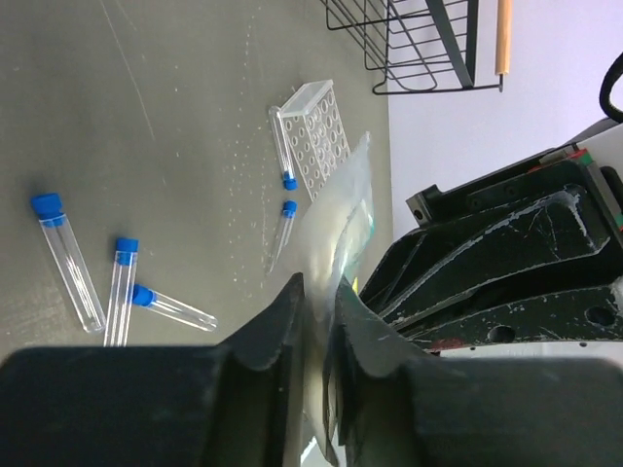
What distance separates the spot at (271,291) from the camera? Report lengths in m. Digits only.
0.402
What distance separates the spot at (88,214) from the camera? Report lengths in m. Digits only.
0.230
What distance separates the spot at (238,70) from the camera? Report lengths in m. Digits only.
0.342
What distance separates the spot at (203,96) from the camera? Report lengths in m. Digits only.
0.307
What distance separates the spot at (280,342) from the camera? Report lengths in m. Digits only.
0.081
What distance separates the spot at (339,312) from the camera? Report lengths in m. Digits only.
0.102
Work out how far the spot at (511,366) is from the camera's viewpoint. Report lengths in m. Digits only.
0.033
